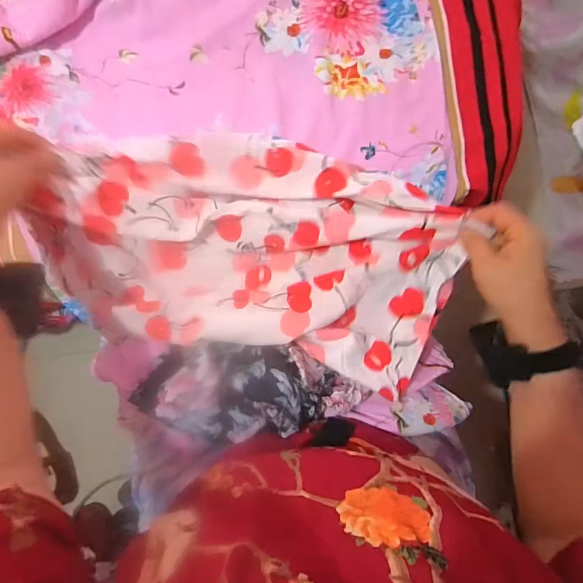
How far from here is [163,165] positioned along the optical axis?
432 mm

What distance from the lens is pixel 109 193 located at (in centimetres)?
42.3

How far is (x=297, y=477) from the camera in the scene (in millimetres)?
350

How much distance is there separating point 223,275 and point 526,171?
829mm

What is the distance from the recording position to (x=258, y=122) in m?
0.491

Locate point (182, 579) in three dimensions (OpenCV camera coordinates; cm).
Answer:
(-7.2, 19.0, 25.0)

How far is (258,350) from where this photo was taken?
0.430 m

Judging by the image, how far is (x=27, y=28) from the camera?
0.496 metres

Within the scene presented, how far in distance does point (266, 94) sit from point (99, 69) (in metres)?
0.212

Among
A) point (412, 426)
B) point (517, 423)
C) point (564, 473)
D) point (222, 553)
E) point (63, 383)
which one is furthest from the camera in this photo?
point (63, 383)

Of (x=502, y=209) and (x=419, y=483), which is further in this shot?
(x=502, y=209)

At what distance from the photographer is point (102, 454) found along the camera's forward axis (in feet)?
3.348

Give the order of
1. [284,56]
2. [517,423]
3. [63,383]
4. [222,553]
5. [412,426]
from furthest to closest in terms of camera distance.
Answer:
[63,383]
[284,56]
[412,426]
[517,423]
[222,553]

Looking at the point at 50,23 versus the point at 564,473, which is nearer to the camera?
the point at 564,473

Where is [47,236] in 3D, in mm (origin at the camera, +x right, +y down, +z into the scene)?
(-267, -59, 435)

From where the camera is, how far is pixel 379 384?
0.418 m

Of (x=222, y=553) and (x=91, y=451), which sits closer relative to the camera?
(x=222, y=553)

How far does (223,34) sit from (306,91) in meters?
0.128

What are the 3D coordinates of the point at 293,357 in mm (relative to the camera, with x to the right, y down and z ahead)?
(2, 71, 421)

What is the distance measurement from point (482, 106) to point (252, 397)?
43.0cm

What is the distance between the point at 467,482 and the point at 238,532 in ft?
1.158

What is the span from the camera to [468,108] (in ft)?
1.581

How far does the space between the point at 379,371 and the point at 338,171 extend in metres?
0.226
